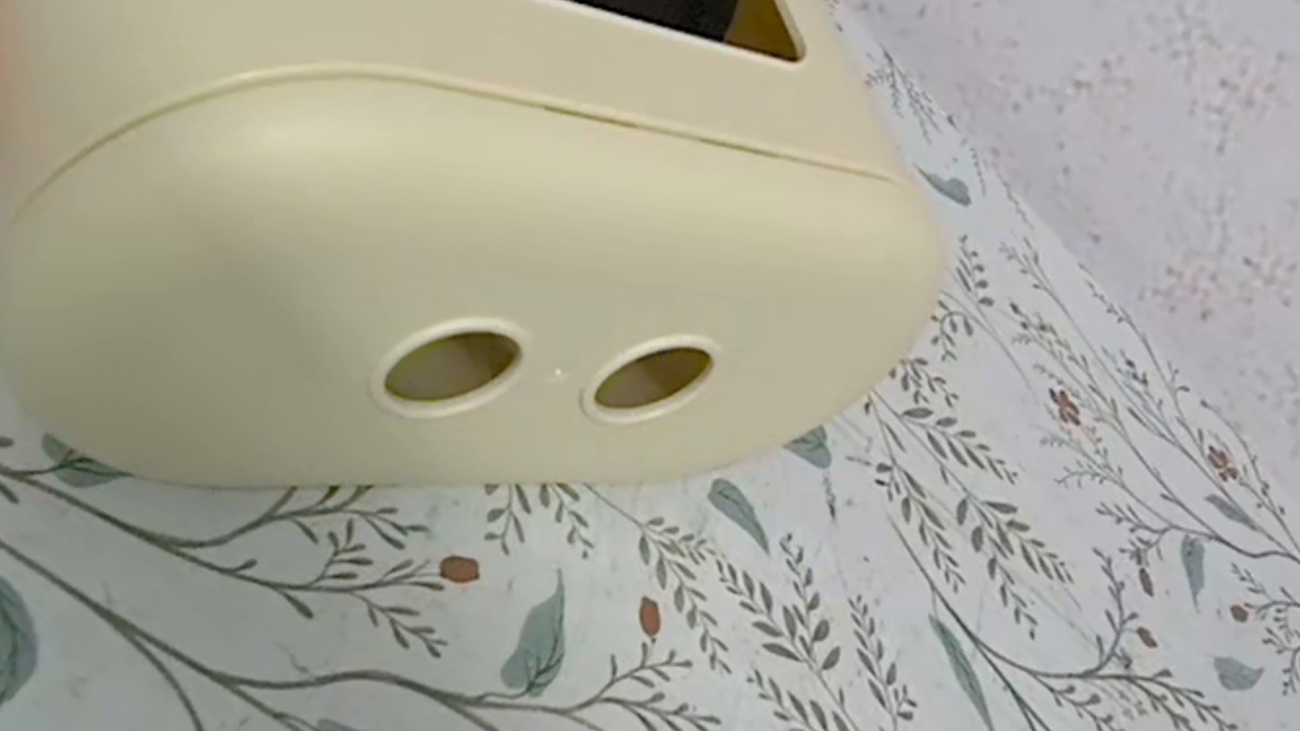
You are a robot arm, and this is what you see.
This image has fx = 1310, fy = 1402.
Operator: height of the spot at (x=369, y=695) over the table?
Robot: about 0 millimetres
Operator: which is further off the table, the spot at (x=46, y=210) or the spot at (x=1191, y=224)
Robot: the spot at (x=46, y=210)
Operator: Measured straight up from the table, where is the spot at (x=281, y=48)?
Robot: about 97 millimetres
